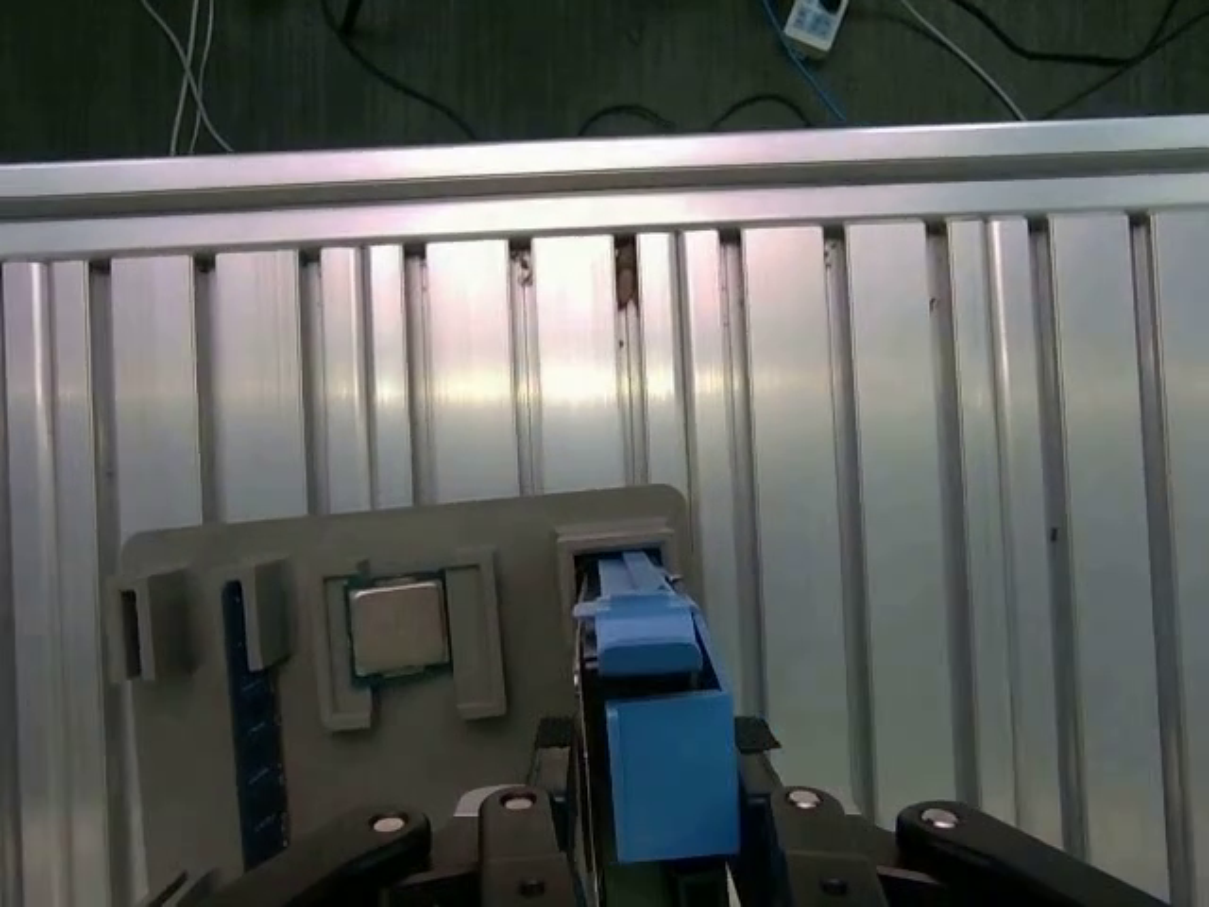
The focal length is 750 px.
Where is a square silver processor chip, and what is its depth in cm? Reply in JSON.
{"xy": [397, 618], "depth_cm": 26.1}
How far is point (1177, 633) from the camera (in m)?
0.284
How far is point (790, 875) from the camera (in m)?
0.092
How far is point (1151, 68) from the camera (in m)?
1.165
